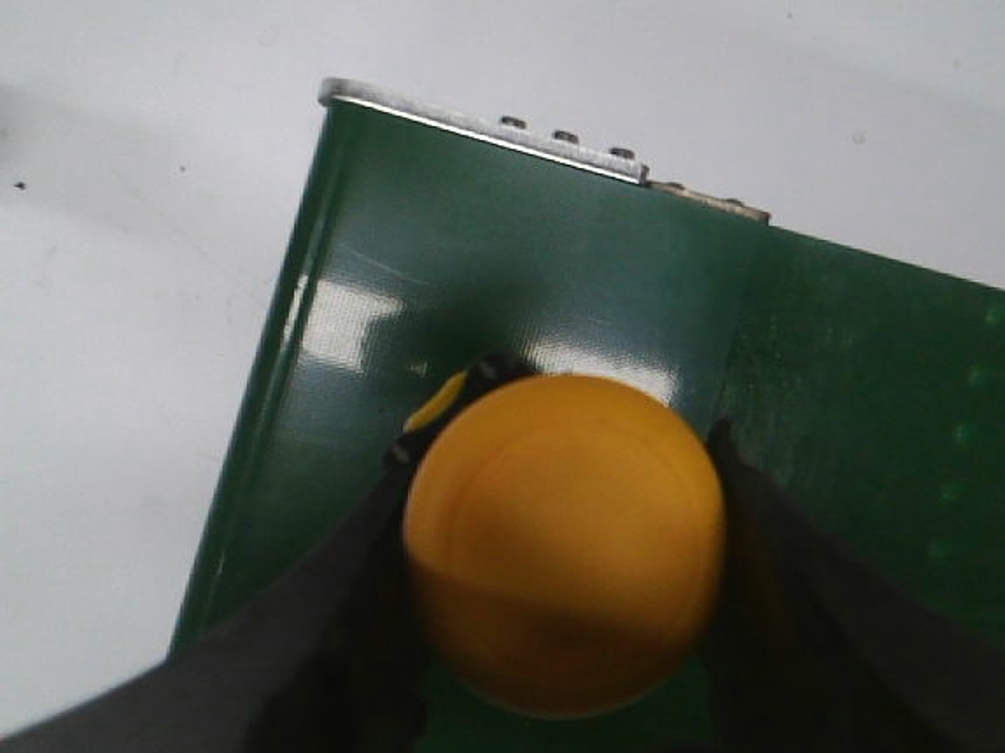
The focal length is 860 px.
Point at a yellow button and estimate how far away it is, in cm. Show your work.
Location: (566, 510)
Edges: (564, 375), (564, 717)
Span in the image = 717 − 375 = 342 px
Physical span ≈ 4.1 cm
Distance from the camera = focal length × physical span / span in the image = 860 × 4.1 / 342 = 10.3 cm
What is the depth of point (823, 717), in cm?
7.9
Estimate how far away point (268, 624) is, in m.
0.078
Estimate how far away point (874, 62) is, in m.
0.287
